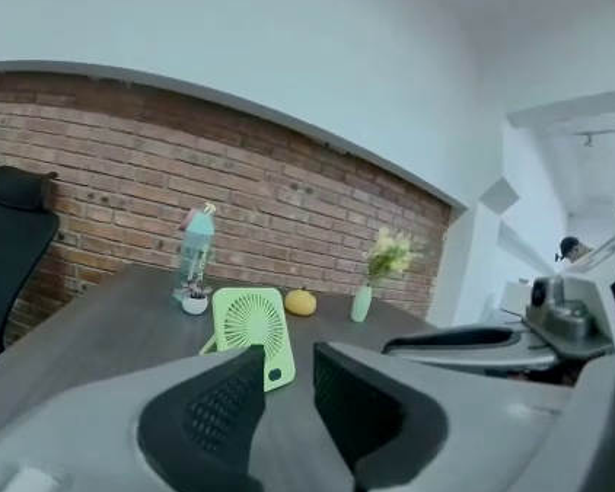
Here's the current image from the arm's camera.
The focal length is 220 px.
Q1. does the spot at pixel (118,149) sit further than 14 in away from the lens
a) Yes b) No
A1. a

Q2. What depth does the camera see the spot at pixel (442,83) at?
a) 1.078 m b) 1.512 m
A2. a

